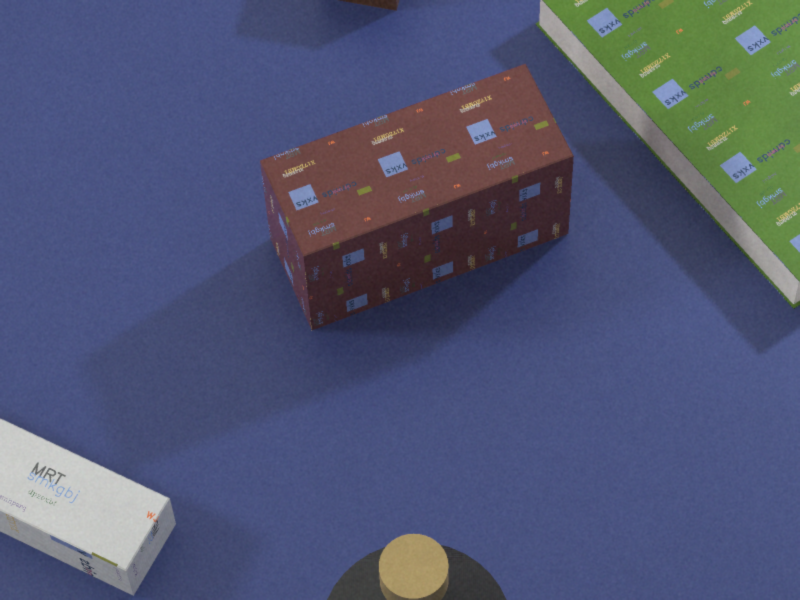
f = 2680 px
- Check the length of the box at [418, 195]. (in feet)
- 0.6 feet
